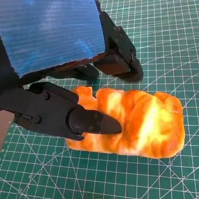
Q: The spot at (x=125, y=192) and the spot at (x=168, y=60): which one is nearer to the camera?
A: The spot at (x=125, y=192).
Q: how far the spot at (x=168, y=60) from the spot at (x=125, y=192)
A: 6 inches.
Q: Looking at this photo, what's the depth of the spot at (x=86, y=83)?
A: 8 inches.
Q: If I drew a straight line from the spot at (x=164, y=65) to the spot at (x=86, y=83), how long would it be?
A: 4 inches.
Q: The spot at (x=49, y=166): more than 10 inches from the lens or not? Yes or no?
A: No.
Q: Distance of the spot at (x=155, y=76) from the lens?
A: 7 inches.
